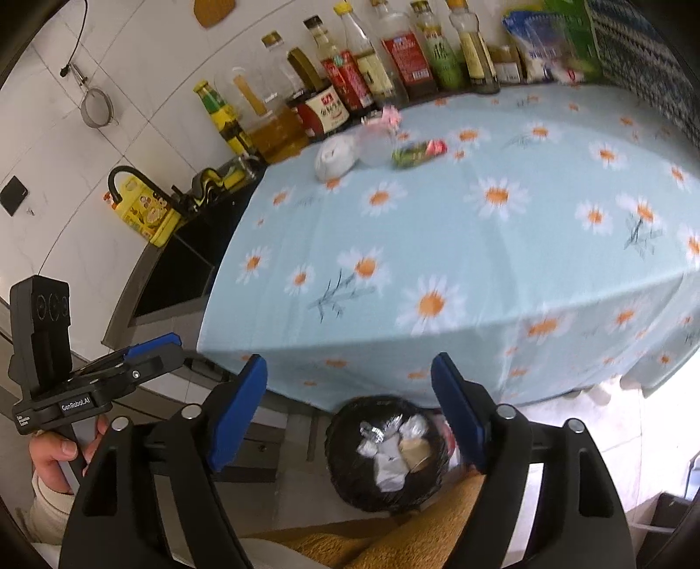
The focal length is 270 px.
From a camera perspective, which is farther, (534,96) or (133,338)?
(133,338)

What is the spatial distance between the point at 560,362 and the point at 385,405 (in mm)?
350

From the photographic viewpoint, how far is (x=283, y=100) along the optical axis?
16.95 inches

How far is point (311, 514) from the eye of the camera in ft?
2.750

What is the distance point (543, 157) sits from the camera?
21.5 cm

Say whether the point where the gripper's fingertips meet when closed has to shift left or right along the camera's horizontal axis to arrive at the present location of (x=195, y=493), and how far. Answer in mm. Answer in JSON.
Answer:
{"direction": "left", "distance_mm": 38}

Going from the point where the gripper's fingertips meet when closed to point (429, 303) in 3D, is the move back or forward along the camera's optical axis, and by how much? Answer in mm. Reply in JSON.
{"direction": "forward", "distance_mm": 71}

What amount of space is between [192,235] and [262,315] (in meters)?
0.575

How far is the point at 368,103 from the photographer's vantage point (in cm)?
43.3

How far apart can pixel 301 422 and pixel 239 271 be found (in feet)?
3.203

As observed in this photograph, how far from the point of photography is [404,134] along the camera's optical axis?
1.168ft

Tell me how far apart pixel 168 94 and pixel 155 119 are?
3.87 inches

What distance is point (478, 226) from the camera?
0.213 metres

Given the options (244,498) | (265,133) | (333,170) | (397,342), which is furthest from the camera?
(244,498)

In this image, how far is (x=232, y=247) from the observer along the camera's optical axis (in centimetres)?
39.9

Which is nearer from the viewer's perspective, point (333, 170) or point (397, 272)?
point (397, 272)

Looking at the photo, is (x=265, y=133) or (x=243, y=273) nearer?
(x=243, y=273)

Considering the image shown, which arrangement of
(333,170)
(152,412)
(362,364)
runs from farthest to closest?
1. (152,412)
2. (333,170)
3. (362,364)

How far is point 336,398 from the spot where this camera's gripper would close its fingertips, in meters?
0.408

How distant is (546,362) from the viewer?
23.9cm

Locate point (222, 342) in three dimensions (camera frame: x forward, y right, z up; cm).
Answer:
(29.2, -14.7, -6.1)

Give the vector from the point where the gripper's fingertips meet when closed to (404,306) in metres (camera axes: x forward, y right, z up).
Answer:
(0.080, 0.044, 0.024)

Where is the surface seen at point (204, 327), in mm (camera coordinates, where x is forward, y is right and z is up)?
(325, -192, -50)

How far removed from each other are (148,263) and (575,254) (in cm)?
90.6

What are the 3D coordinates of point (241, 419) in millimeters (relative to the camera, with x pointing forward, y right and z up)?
(84, -38, -47)

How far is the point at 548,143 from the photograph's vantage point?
21.9 cm

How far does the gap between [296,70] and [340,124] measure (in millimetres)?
142
